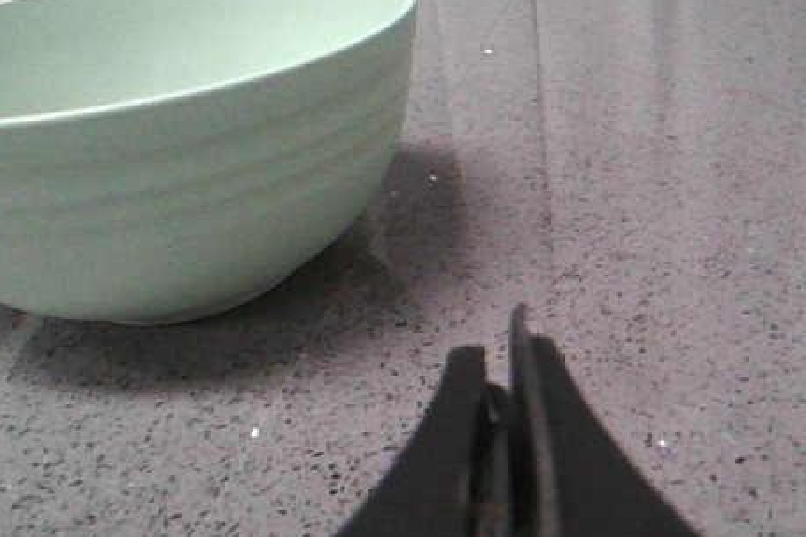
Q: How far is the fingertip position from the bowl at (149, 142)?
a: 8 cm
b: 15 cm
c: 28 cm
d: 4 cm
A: b
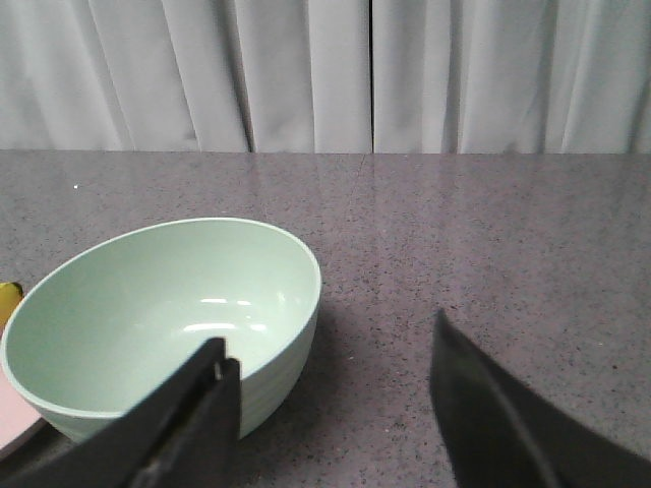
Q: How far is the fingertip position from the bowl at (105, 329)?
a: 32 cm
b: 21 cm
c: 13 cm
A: a
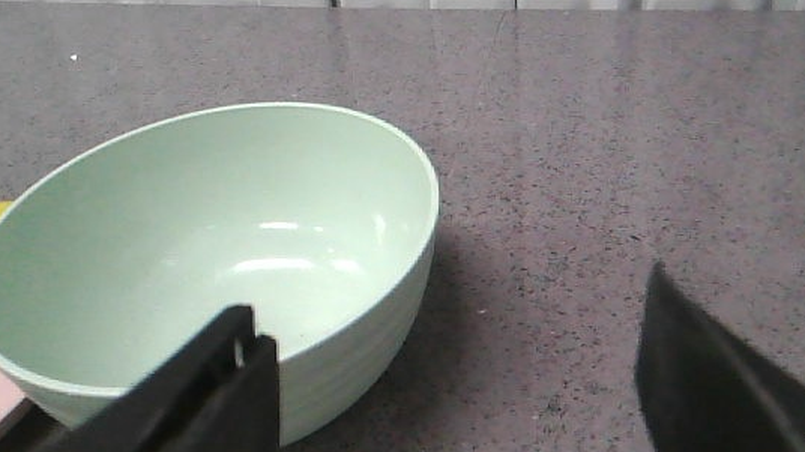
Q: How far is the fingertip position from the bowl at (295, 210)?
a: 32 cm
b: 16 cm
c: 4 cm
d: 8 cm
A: a
